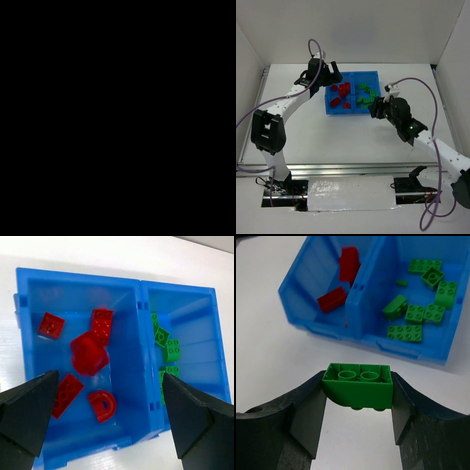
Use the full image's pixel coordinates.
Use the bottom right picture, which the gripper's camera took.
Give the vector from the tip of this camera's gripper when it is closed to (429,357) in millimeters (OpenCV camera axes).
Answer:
(111, -11, 131)

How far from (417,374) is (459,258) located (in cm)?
23.9

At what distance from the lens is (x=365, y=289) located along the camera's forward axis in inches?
11.64

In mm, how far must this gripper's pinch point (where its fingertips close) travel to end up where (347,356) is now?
238

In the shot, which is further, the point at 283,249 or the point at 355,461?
the point at 283,249

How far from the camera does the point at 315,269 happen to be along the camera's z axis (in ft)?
1.35

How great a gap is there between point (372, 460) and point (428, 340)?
0.23 m

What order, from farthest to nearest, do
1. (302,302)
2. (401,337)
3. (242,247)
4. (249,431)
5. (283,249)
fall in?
(242,247) > (283,249) > (302,302) > (401,337) > (249,431)

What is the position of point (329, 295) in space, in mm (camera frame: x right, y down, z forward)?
(-51, -126, 419)

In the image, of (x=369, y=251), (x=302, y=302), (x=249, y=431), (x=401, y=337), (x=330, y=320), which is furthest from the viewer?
(x=330, y=320)

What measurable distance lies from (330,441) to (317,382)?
0.26 meters

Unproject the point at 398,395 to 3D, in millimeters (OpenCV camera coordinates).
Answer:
(26, 24, 108)

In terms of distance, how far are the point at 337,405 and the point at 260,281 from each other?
429mm

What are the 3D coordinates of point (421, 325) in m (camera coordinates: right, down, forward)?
(0.131, -0.053, 0.354)

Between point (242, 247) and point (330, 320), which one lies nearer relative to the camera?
point (330, 320)

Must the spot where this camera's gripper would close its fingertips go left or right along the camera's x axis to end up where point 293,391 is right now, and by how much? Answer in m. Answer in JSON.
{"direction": "left", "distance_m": 0.036}

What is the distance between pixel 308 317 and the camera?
0.42 m

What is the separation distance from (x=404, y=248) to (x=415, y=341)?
0.20 m

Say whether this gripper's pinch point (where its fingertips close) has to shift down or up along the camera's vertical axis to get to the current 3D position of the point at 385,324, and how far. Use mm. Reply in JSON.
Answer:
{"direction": "up", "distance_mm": 76}

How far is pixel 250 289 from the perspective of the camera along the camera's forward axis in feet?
1.82

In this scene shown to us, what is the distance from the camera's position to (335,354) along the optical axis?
39.7 centimetres

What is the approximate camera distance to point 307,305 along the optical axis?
0.41 metres

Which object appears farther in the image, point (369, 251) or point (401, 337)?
point (401, 337)

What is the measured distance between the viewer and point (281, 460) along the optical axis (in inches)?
3.00

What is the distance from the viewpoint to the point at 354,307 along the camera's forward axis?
0.29 m

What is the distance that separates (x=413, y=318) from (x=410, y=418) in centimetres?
29.5

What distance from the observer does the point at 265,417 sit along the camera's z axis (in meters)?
0.06
